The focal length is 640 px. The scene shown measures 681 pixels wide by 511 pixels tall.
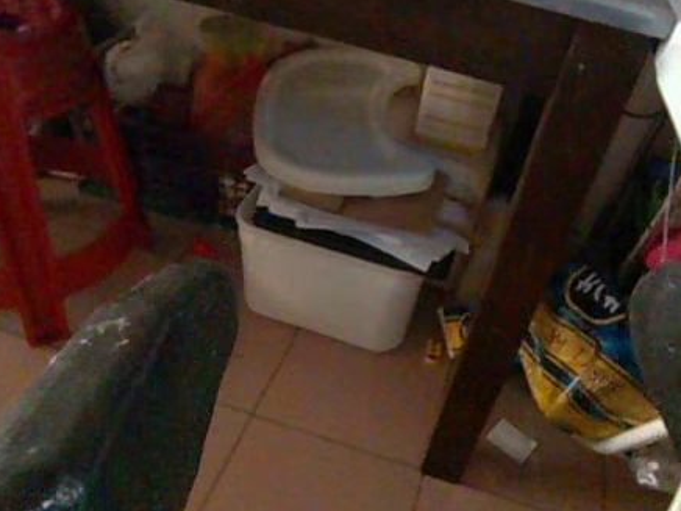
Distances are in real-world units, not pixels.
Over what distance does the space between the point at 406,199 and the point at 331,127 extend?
7.44 inches

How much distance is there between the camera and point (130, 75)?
117.3 cm

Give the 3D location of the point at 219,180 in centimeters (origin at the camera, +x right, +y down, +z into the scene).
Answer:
(-22.6, -14.2, 123.4)

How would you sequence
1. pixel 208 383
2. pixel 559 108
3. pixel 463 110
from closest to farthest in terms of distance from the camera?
pixel 208 383 < pixel 559 108 < pixel 463 110

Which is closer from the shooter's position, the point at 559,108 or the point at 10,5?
the point at 559,108

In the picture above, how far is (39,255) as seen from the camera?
0.946 meters

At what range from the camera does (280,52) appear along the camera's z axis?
118.7 cm

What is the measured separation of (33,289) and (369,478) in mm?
562

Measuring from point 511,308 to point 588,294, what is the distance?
31.1 cm

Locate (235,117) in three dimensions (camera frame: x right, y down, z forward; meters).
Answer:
(-0.187, -0.246, 1.166)

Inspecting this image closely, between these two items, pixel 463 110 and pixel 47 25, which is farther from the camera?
pixel 463 110

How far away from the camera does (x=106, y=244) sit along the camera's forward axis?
1040 millimetres

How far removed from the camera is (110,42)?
3.750ft

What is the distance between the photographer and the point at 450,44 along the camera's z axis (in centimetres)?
54.1

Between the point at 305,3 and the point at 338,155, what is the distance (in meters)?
0.458

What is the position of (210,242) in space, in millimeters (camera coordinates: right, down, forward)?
(-250, -24, 1264)

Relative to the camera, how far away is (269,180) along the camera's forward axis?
992 mm

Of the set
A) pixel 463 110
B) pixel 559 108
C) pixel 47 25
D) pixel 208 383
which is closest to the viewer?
pixel 208 383

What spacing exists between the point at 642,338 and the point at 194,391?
0.222ft

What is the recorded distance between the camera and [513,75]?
543 millimetres

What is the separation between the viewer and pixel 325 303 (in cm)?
104.7

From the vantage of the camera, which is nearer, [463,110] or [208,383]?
[208,383]

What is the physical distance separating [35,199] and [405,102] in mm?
623
